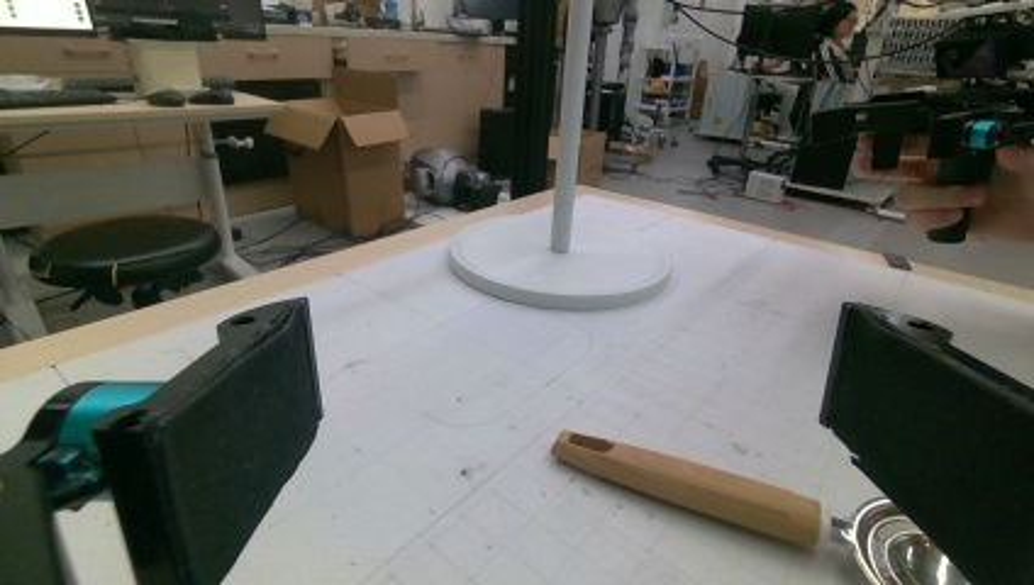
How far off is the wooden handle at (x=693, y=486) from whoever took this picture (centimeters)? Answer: I'd say 23.7 cm.
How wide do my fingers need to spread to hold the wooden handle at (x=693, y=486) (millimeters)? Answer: Approximately 20 mm.
